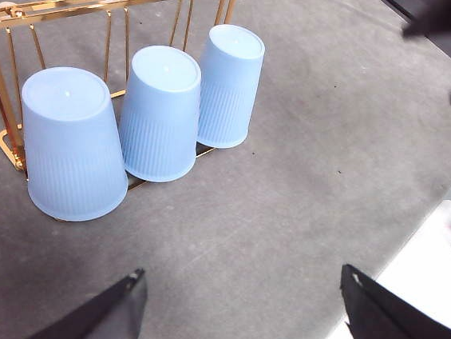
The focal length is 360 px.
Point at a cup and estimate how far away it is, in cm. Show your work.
Pixel: (74, 160)
Edge pixels: (68, 67), (80, 220)
Size in pixels = sqrt((80 - 68)**2 + (220 - 67)**2) = 153 px
True size ~ 12.5 cm
Distance from the camera = focal length * true size / size in pixels = 360 * 12.5 / 153 = 29.4 cm
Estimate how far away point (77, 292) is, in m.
0.327
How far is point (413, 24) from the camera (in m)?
0.246
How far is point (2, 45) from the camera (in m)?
0.450
